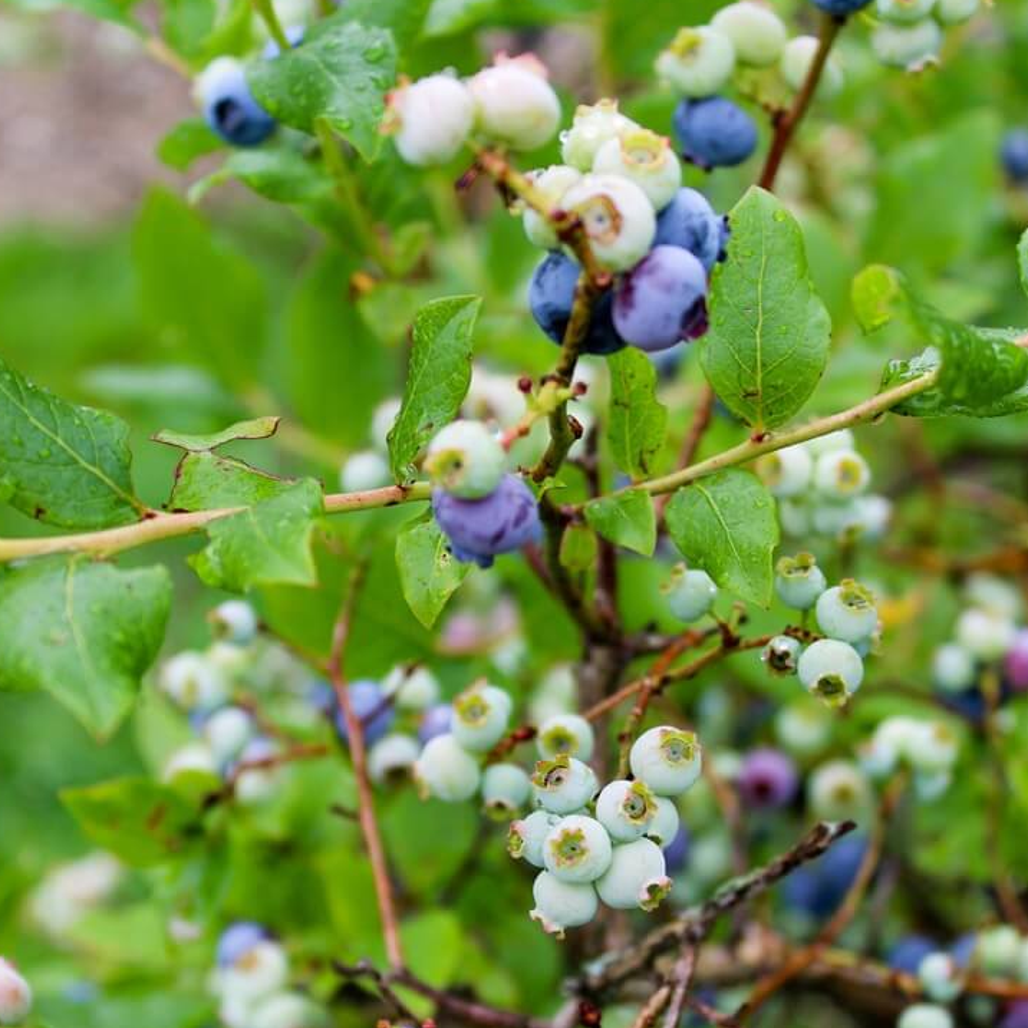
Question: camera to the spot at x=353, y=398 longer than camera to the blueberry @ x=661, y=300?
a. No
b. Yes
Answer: b. Yes

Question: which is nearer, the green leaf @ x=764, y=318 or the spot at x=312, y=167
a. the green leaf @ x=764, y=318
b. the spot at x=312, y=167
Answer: a. the green leaf @ x=764, y=318

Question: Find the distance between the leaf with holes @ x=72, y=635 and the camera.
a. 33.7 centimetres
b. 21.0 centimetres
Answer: a. 33.7 centimetres

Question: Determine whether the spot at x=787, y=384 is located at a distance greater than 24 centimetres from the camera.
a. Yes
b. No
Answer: a. Yes

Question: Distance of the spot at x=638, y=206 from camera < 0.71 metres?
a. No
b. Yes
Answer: b. Yes

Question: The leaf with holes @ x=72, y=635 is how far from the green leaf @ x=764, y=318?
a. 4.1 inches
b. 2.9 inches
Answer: a. 4.1 inches

